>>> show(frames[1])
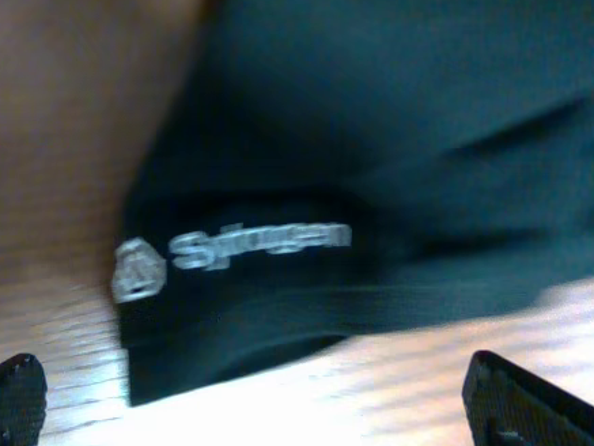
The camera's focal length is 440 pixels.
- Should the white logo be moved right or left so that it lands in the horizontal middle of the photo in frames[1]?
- Right
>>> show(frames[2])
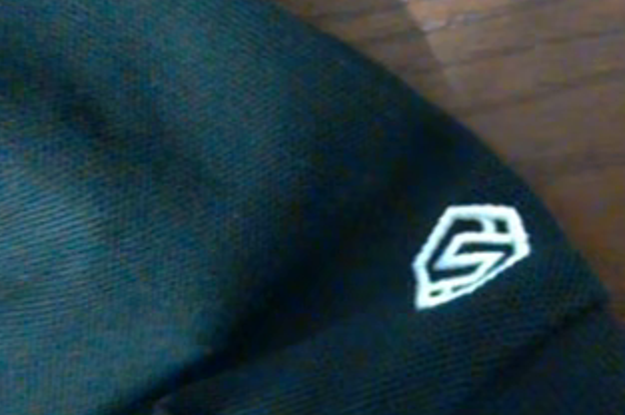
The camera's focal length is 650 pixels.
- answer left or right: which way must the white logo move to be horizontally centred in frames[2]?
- Left
